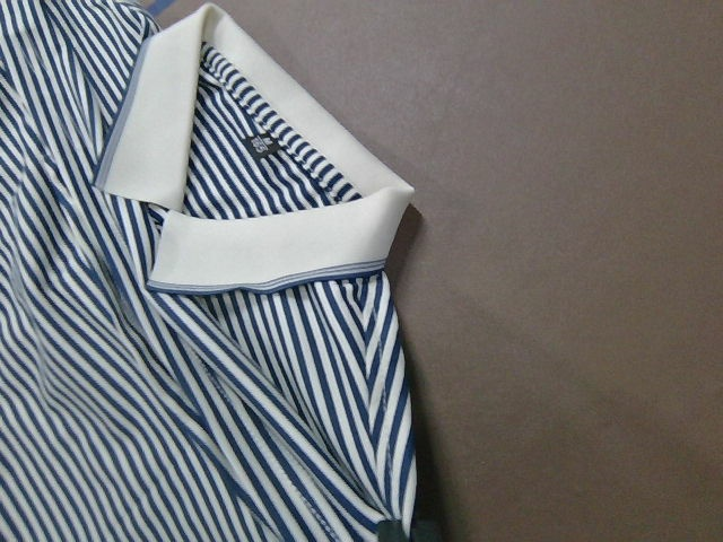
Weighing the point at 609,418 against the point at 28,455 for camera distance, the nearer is the point at 609,418.
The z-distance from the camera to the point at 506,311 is 22 centimeters.
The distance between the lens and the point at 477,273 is 23 centimeters.
